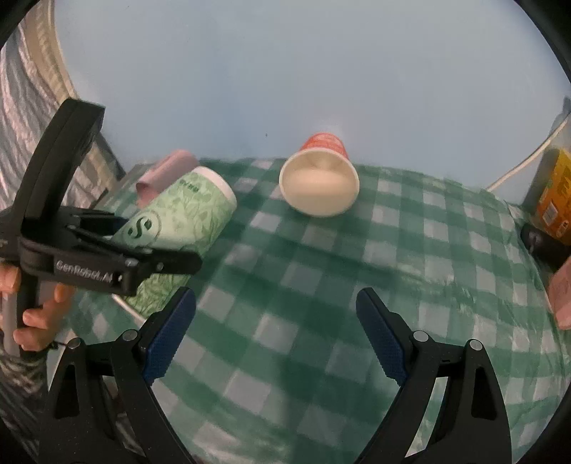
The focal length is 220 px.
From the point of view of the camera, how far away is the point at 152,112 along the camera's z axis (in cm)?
35.2

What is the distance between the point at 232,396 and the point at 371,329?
133 millimetres

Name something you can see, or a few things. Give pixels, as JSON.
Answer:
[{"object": "orange-labelled bottle", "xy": [553, 200]}]

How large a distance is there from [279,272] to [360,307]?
0.398ft

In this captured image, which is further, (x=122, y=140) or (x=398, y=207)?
(x=122, y=140)

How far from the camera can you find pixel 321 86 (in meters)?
0.234

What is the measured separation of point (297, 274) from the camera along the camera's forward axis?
0.211 meters

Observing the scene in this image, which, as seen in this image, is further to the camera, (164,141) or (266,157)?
(164,141)

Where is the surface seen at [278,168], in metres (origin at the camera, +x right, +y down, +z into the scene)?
(0.002, -0.100, 0.335)

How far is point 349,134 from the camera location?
0.900ft

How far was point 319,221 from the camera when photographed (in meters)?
0.250

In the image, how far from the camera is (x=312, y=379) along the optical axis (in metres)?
0.144

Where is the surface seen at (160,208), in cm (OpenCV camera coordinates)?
(-8.9, -1.8, 15.2)

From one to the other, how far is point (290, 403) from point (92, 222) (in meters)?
0.234

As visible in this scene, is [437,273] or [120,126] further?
[120,126]

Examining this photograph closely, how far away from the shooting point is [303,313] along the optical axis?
0.603 ft

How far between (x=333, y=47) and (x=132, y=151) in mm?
544

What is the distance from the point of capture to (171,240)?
0.149m
